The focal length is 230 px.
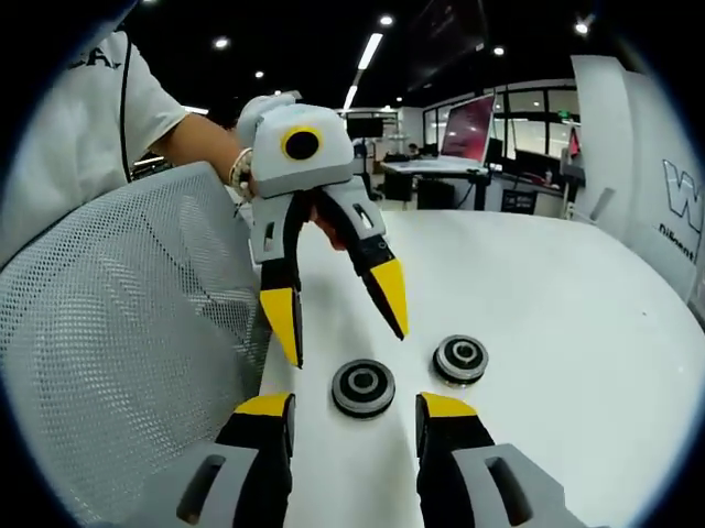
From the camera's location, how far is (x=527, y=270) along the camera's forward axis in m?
0.28

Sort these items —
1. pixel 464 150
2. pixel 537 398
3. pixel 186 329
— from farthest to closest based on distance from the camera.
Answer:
1. pixel 464 150
2. pixel 186 329
3. pixel 537 398

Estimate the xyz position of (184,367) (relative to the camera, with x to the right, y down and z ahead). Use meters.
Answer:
(-0.133, 0.071, 0.135)

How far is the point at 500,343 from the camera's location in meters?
0.17

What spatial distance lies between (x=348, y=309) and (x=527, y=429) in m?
0.20

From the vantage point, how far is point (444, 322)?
0.21 meters

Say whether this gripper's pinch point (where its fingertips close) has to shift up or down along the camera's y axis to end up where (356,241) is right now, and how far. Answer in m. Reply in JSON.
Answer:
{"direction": "up", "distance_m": 0.086}

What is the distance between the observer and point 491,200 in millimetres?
1509

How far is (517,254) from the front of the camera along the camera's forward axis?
0.32 m

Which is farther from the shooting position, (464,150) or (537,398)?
(464,150)

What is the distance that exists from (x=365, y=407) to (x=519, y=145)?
3717 millimetres

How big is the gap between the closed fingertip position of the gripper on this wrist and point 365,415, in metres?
0.02

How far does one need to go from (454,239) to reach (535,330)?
23.0 cm

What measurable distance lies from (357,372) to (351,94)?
4706 millimetres

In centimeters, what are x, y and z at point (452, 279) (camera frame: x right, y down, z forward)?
(11.7, 0.3, 26.7)

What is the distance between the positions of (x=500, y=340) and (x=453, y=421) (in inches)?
5.67

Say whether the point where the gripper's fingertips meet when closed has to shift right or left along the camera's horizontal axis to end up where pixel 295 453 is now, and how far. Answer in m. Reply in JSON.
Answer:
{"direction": "left", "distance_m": 0.041}

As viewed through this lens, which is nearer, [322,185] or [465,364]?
[465,364]

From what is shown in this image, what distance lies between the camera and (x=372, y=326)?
0.21 metres

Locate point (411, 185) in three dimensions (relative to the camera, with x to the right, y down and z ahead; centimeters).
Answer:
(72.0, -119.2, 280.7)

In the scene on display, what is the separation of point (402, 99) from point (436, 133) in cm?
98.7

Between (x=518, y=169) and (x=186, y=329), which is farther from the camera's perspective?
(x=518, y=169)

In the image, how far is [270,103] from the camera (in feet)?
0.43

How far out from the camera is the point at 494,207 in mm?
1527

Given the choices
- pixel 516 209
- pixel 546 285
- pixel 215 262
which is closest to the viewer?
pixel 215 262

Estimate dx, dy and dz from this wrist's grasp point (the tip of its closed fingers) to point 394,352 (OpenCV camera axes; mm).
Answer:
(28, 0, 57)

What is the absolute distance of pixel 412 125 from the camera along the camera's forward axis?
157.83 inches
